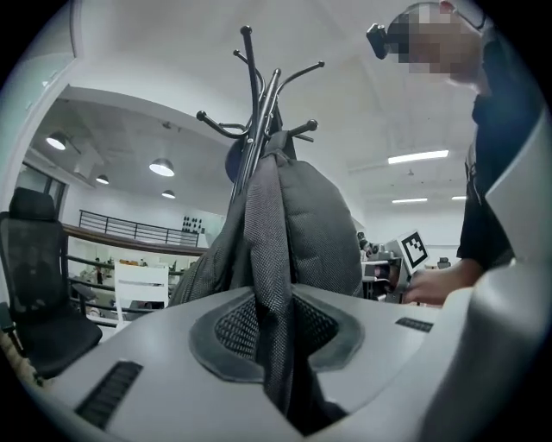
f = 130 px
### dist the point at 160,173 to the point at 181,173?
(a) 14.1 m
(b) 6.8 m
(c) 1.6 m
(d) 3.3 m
c

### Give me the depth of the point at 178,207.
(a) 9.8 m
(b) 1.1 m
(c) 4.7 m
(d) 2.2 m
c

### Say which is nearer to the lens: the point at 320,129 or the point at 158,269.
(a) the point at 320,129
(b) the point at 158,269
b

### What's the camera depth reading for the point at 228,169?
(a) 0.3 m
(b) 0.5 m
a

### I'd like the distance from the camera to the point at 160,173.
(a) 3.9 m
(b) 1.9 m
b

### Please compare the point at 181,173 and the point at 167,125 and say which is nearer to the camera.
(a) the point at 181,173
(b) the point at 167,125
b

